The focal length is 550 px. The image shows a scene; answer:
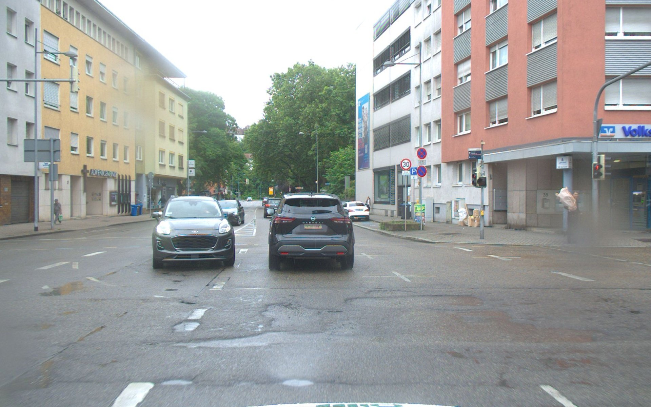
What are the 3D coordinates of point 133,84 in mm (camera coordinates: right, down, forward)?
(-18306, -10278, 50891)

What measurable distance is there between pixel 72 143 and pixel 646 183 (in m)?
35.9

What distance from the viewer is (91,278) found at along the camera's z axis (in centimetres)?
1027

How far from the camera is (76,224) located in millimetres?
33867

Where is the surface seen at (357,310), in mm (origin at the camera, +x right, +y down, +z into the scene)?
(365, 1422, 7400)

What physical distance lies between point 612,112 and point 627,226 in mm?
5044

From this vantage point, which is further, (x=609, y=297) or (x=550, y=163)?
(x=550, y=163)

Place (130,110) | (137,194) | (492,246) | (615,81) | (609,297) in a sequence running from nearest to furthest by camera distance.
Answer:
(609,297)
(492,246)
(615,81)
(130,110)
(137,194)

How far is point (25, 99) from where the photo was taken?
3246 cm

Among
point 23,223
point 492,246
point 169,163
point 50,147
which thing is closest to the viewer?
point 492,246

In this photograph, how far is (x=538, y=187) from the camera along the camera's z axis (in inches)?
1009

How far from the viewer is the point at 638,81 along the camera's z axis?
886 inches

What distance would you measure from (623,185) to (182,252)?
23.9 meters

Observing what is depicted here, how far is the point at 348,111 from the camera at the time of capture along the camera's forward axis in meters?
76.7

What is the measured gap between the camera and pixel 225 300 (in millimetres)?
8107

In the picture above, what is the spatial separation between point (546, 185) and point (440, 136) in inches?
462

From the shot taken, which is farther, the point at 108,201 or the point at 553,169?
the point at 108,201

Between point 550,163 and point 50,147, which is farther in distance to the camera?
point 50,147

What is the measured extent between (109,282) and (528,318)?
23.5 feet

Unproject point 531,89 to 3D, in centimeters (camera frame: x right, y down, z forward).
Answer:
(907, -478, 2477)

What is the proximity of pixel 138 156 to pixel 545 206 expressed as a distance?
130ft

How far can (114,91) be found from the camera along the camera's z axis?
46.3 m

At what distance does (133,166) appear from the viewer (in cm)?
5079
